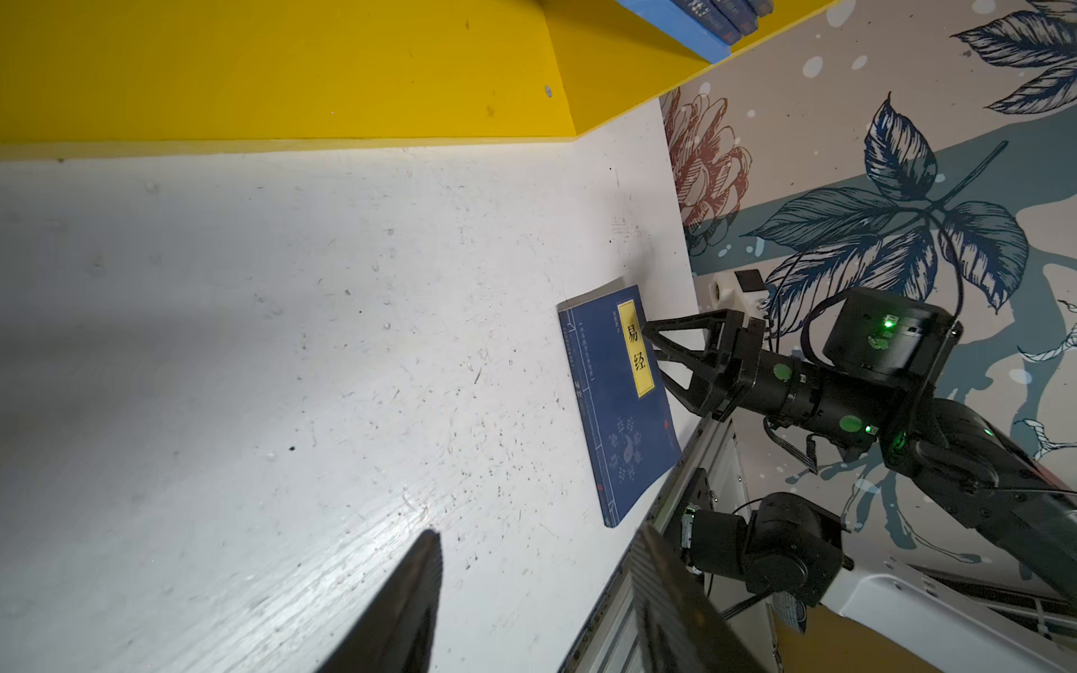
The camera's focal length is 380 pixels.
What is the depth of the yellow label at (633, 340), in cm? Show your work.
Real size ≈ 9.3 cm
Opposite edges: (625, 302), (646, 392)
Size in the image = √((646 − 625)² + (392 − 302)²) = 92 px
Distance from the camera = focal length × real size ÷ size in the image = 380 × 9.3 ÷ 92 = 38.4 cm
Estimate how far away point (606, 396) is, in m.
0.34
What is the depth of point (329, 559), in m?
0.17
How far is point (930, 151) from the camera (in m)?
0.47
